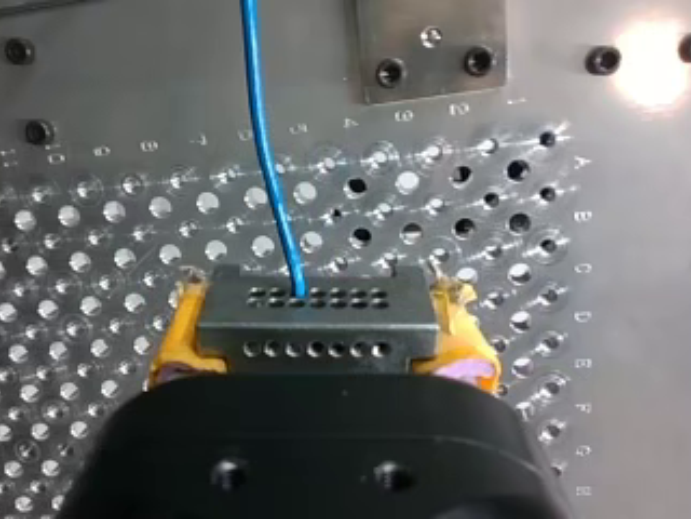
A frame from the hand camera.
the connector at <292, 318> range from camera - 5 inches
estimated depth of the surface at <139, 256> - 11 inches
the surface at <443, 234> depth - 10 inches
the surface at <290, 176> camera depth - 10 inches
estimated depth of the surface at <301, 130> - 10 inches
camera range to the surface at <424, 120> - 10 inches
